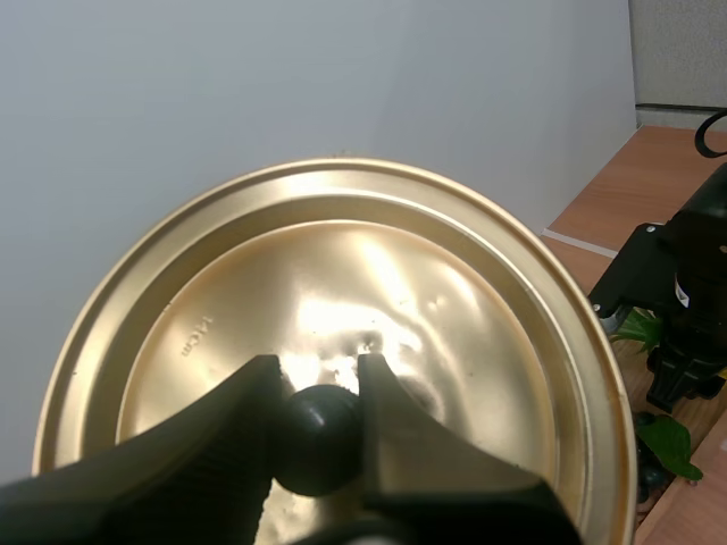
closest to cam between pixel (594, 98) and pixel (124, 77)?
A) pixel (594, 98) B) pixel (124, 77)
=> B
quick q: pixel (544, 172) farther from cam than pixel (699, 488)?
A) No B) Yes
=> B
Can you tell if pixel (187, 109) is more than 6 inches away from the camera?
A) Yes B) No
=> A
